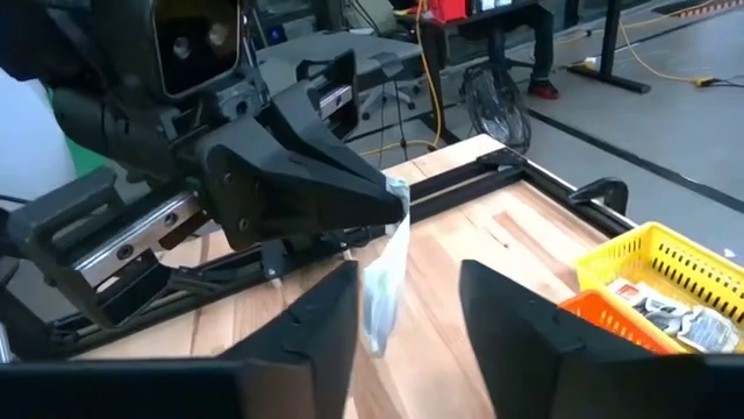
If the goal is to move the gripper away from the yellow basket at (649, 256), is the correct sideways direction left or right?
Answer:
left
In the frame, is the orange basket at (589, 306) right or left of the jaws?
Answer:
right
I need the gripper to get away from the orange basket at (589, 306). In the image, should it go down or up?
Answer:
up
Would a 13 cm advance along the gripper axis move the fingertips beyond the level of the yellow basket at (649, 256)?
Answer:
No
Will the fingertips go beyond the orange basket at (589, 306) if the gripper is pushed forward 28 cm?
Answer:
Yes
